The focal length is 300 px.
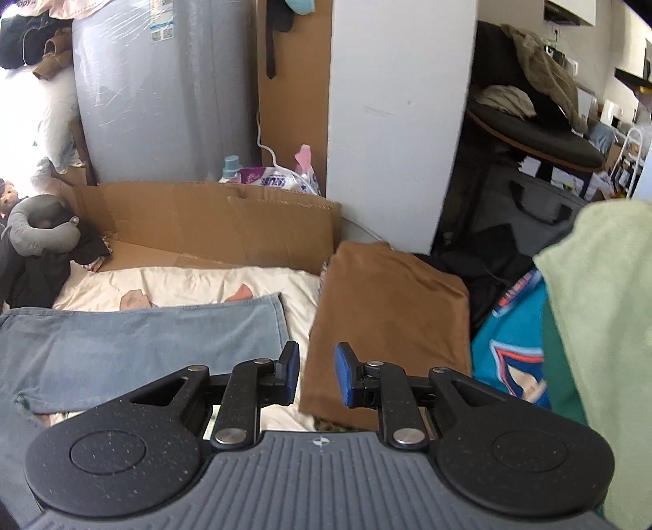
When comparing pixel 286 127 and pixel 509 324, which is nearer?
pixel 509 324

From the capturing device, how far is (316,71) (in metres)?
0.661

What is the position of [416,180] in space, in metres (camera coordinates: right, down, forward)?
(0.191, -0.177, 0.542)

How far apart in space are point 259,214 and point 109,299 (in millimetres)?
439

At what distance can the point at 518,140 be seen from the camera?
0.503 meters

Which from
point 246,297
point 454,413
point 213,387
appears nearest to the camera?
point 454,413

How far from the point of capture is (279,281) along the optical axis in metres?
0.658

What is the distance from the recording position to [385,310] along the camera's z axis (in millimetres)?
471

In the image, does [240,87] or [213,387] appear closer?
[213,387]

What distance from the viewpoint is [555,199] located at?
0.564 meters

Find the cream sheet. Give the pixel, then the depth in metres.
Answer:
[195,281], 0.670 metres

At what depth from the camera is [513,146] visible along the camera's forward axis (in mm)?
508

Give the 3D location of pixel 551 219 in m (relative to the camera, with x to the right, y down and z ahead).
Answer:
(0.581, -0.128, 0.571)

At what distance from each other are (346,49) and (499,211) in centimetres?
54.1

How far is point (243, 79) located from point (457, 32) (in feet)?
1.947

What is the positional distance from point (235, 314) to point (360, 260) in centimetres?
27.9

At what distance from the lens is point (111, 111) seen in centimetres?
59.8

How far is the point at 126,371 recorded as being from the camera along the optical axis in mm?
481
